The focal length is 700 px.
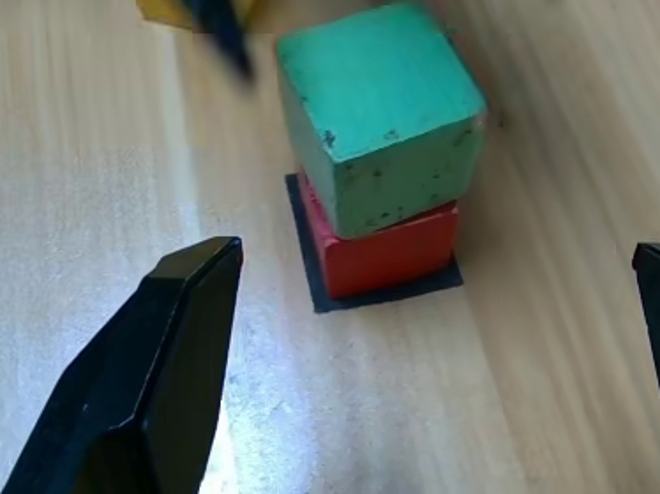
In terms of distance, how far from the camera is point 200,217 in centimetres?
24.6

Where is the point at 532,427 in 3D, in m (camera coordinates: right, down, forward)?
(0.061, 0.054, 0.206)

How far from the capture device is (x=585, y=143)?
25.6cm

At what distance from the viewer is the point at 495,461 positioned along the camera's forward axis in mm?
201

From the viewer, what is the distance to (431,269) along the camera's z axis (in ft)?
0.75

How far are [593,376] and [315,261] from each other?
97mm

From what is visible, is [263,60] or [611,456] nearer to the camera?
[611,456]

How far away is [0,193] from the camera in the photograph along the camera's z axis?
25.3 centimetres

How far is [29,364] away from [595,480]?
0.17 meters

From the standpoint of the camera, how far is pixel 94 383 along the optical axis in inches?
3.38

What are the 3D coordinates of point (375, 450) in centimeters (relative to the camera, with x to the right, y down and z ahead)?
(1.4, 6.0, 20.6)

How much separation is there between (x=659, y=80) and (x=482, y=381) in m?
0.15

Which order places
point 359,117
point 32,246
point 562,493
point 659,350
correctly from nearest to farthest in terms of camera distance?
1. point 659,350
2. point 359,117
3. point 562,493
4. point 32,246

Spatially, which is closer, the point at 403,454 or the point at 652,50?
the point at 403,454

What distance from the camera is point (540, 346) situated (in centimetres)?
21.9

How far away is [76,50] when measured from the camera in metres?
0.28

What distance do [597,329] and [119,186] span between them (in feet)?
0.56

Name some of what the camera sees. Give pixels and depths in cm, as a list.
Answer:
- red block [385, 249]: 20.9 cm
